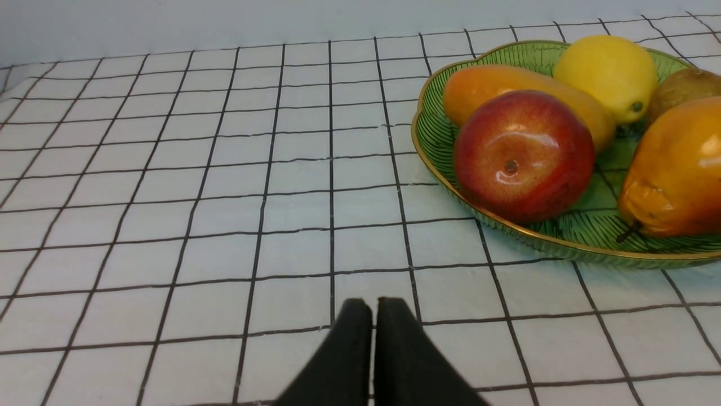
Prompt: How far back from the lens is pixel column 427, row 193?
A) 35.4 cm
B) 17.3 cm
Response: A

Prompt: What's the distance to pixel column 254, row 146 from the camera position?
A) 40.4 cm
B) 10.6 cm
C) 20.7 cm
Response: A

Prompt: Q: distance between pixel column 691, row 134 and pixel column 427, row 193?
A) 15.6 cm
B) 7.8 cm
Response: A

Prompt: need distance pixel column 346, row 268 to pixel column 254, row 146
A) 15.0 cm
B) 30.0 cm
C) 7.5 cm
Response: A

